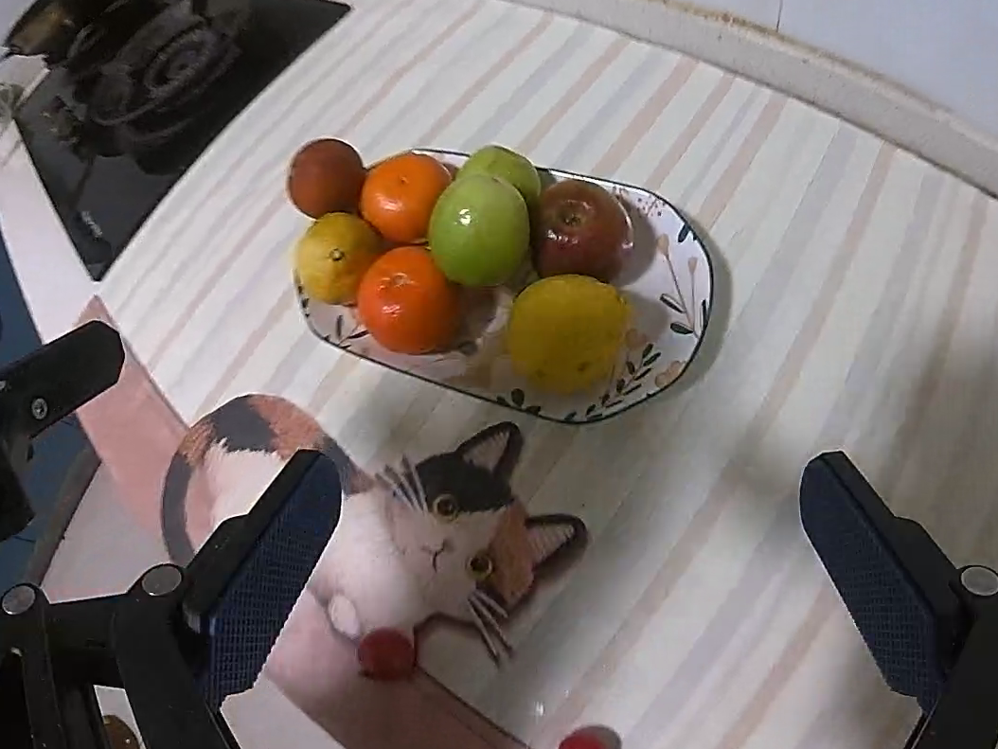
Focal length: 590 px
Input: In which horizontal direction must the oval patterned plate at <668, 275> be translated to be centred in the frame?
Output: Left
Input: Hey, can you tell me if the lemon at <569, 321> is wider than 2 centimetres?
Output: Yes
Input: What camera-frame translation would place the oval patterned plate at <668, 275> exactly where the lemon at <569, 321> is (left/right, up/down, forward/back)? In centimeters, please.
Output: Left: 6.0 centimetres, down: 2.5 centimetres, back: 6.4 centimetres
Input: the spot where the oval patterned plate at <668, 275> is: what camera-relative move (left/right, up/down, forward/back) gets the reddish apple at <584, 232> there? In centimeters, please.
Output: Right: 5.2 centimetres, down: 2.2 centimetres, forward: 3.4 centimetres
